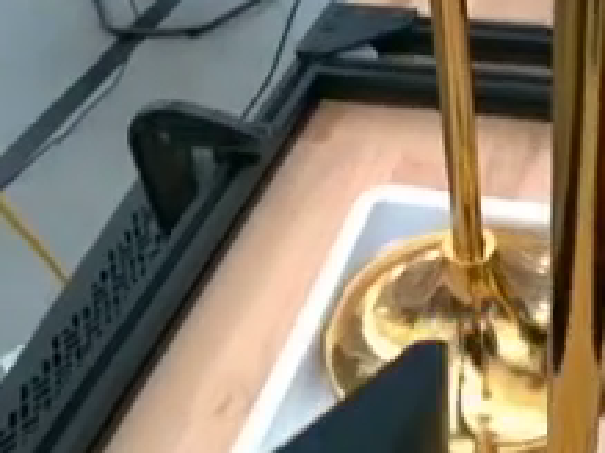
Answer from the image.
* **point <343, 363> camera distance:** 19.1 cm.
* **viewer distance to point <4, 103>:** 220.4 cm.
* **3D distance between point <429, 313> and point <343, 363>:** 2.1 cm.
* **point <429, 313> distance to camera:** 18.4 cm.
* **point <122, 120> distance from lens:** 208.1 cm.
